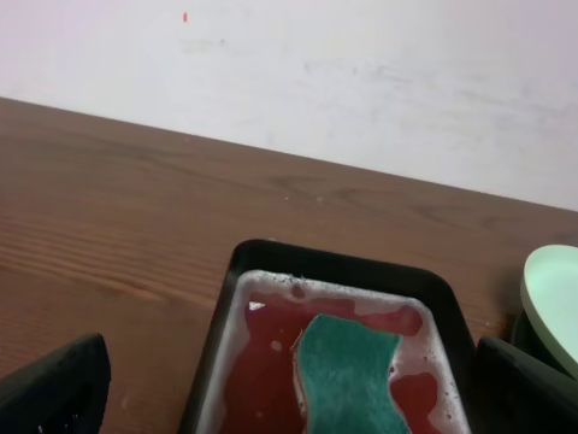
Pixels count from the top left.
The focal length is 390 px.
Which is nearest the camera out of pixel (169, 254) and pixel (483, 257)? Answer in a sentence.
Out of pixel (169, 254) and pixel (483, 257), closest to the camera is pixel (169, 254).
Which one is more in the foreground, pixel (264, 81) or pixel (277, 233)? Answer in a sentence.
Of the two, pixel (264, 81) and pixel (277, 233), the one nearest the camera is pixel (277, 233).
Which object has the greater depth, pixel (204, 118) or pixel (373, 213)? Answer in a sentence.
Seen from the camera, of pixel (204, 118) and pixel (373, 213) the further one is pixel (204, 118).
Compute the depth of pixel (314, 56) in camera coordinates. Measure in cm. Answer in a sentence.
The range from the camera to pixel (314, 56) is 53.7 centimetres.
